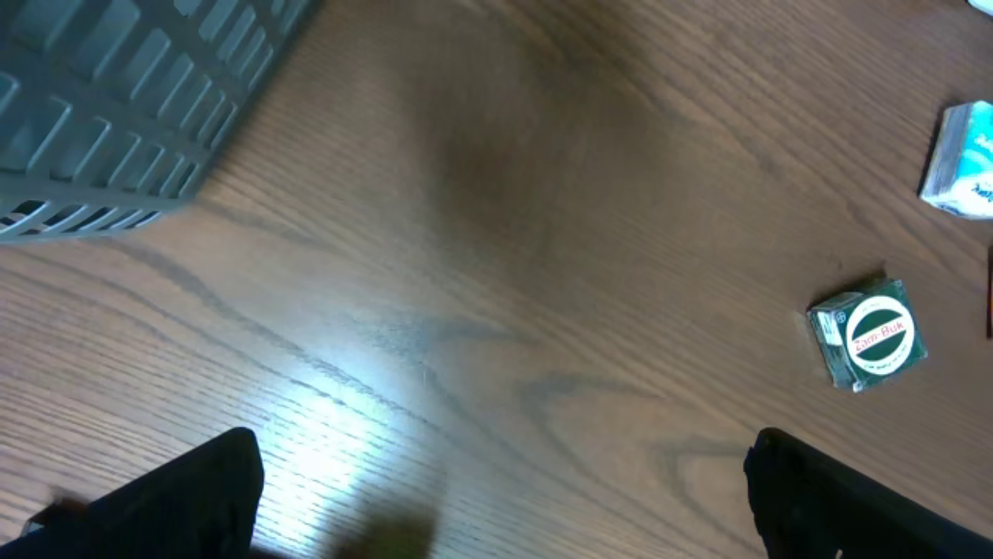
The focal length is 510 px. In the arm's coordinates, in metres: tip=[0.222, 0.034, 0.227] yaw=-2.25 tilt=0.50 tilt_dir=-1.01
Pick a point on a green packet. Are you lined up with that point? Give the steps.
Green packet: at (863, 323)
Where the gripper would land: (434, 335)
Gap right in the picture: about 0.298 m
Gap up in the picture: about 0.008 m
Picture right, in the arm's axes = (cos(yaw), sin(yaw)) = (cos(-2.25), sin(-2.25)) = (-0.628, -0.778)
Picture up, in the arm's axes = (-sin(yaw), cos(yaw)) = (0.778, -0.628)
Move = gap right * picture right + gap up * picture up = 0.298 * (-0.628, -0.778) + 0.008 * (0.778, -0.628) = (-0.181, -0.237) m
New position = tip + move = (0.222, 0.034) + (-0.181, -0.237) = (0.041, -0.203) m
Distance to move = sqrt((-0.181)^2 + (-0.237)^2) = 0.298 m
Lined up (within 0.02 m)? 0.298 >= 0.02, so no
